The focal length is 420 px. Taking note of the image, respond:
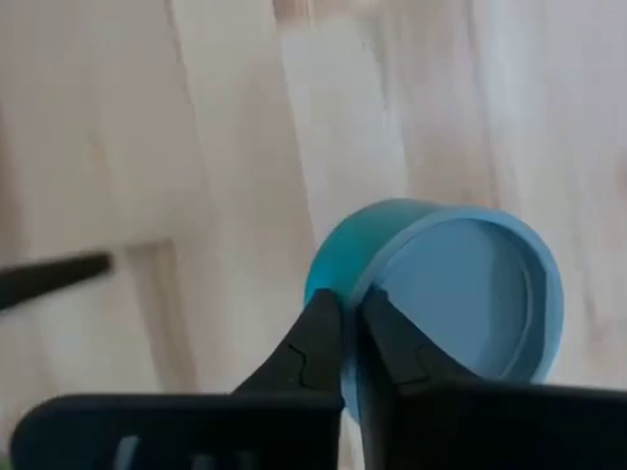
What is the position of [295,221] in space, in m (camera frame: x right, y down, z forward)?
(-0.009, -0.006, 0.198)

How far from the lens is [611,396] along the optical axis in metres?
0.04

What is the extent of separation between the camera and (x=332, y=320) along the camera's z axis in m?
0.09

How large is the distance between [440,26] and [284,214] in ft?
0.35

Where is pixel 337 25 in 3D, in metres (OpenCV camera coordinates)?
(0.010, -0.093, 0.189)

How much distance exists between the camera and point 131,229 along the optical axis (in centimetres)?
20.5

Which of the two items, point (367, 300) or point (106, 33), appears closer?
point (367, 300)

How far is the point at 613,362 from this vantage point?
192mm

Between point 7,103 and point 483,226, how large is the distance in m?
0.23

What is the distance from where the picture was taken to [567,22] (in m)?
0.18

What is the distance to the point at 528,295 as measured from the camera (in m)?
0.12

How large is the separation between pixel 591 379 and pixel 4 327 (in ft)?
0.95

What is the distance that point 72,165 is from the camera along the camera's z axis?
0.20 metres

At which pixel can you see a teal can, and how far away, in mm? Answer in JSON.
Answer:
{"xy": [444, 300], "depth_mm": 120}

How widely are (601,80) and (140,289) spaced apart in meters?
0.23

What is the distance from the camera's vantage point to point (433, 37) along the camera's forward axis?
0.19 meters

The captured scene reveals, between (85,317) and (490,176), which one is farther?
(85,317)
